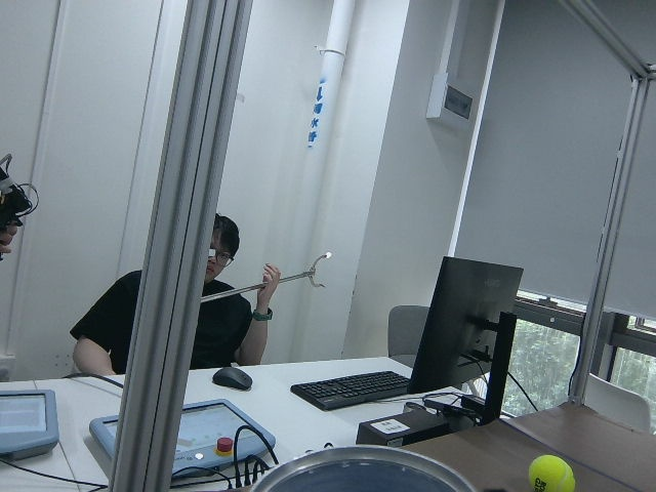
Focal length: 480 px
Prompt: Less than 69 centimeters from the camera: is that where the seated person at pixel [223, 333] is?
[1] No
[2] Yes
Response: [1]

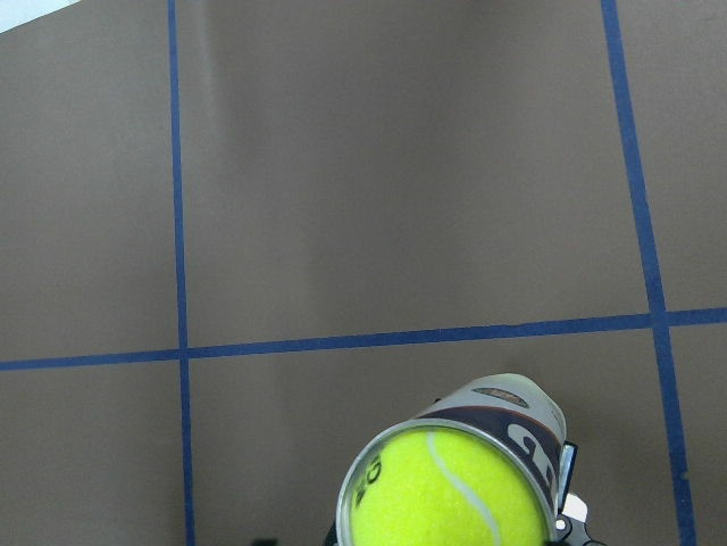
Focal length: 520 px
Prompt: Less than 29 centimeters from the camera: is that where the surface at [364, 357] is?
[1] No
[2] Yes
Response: [1]

